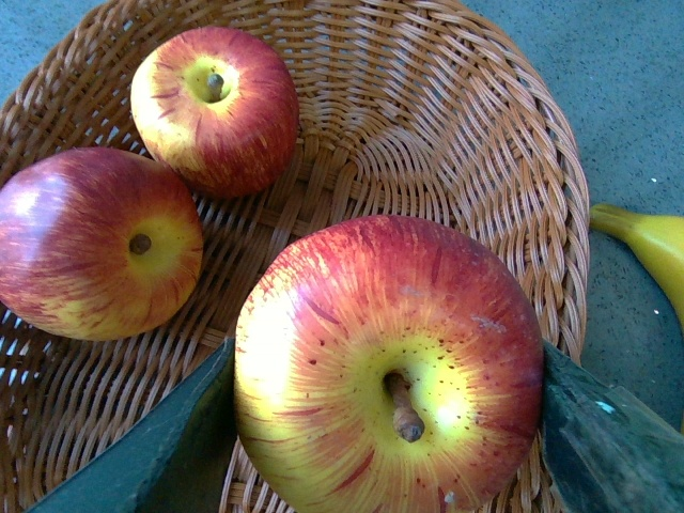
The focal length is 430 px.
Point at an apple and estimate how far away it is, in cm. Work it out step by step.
Location: (390, 350)
Edges: (235, 363), (542, 363)
Size in pixels = 542 - 235 = 307 px
Actual size ≈ 6.1 cm
Depth = focal length × actual size / size in pixels = 430 × 6.1 / 307 = 8.5 cm
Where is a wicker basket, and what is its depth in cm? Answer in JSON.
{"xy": [431, 122], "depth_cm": 23.5}
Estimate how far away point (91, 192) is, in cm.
13.2
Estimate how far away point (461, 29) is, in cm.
20.3
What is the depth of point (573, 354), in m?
0.147
